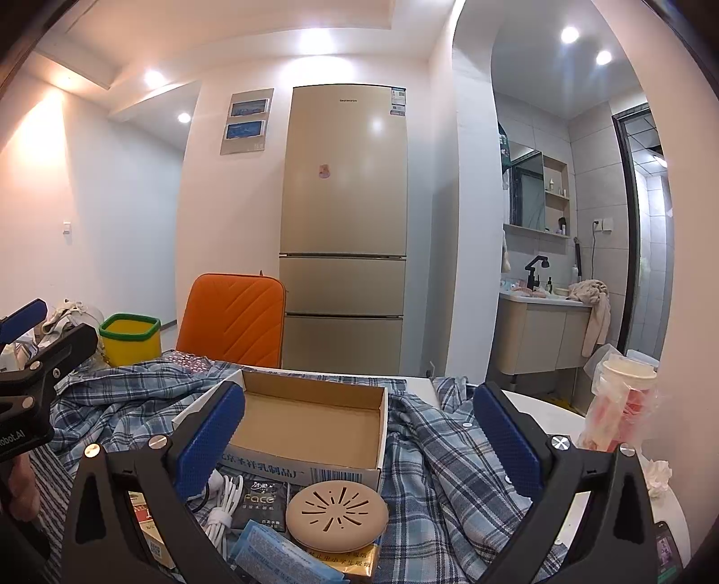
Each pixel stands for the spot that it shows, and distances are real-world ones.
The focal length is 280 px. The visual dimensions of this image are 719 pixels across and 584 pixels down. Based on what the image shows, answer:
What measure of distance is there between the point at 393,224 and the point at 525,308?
77.9 cm

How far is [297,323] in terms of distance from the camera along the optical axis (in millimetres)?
1130

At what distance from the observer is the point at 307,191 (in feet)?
3.42

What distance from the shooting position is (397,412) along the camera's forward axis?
0.36 metres

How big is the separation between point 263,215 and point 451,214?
3.505ft

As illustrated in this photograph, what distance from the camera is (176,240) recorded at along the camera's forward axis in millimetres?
1540

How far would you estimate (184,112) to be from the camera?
1.79 meters

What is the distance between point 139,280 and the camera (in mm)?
2376

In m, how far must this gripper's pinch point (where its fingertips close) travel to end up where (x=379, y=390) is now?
0.28

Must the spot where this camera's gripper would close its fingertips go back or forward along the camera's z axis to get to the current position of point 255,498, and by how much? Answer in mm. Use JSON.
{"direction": "forward", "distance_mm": 56}

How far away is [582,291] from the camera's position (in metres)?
1.24

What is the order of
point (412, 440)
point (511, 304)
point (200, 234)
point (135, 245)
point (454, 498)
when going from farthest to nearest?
point (135, 245) > point (200, 234) > point (511, 304) > point (412, 440) > point (454, 498)

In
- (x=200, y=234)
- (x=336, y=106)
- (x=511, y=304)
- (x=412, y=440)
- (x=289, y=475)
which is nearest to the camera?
(x=289, y=475)

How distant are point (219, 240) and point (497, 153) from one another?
5.447ft

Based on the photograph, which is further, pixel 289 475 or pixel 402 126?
pixel 402 126

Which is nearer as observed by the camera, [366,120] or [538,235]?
[366,120]

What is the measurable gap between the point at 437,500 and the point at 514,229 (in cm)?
178.0

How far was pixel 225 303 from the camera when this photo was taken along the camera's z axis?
646 mm

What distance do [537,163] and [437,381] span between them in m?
1.85

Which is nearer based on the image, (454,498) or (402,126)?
(454,498)

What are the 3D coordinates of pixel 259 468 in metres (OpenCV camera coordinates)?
(-0.101, 0.168, 0.231)

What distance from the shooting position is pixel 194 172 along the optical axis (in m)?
1.47

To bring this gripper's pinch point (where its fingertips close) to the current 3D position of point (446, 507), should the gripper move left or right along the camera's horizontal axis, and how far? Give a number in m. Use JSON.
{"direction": "right", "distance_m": 0.079}

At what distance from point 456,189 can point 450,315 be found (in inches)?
23.48

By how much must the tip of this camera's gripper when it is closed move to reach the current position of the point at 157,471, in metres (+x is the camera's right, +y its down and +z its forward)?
(-0.054, 0.008, -0.081)

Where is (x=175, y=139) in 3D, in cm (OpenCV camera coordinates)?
(-219.5, -196.0, 231.5)

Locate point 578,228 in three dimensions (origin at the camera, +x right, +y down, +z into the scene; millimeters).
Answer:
(1658, -563, 1539)
